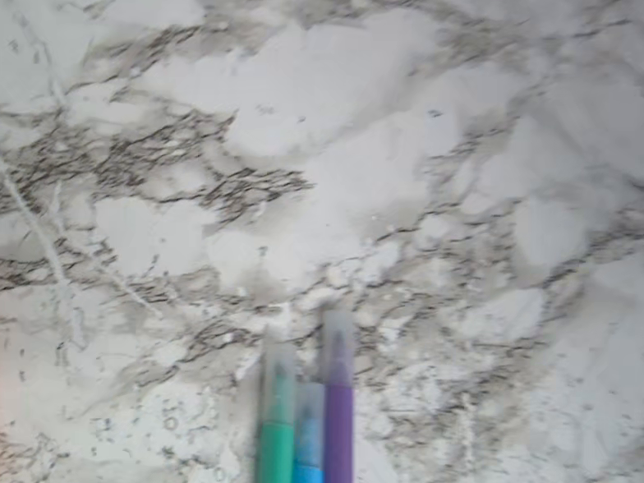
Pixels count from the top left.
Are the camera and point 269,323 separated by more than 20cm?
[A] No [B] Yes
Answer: B
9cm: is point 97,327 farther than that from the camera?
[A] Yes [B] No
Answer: A
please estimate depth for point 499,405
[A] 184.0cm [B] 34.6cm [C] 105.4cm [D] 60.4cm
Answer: B
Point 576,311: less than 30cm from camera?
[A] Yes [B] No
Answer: B
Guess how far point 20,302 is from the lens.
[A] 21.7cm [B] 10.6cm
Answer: A
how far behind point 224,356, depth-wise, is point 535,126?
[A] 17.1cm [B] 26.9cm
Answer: A
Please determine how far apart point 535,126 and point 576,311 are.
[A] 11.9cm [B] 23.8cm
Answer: A
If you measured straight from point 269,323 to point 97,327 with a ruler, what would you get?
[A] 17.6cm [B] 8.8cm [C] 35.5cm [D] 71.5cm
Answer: B
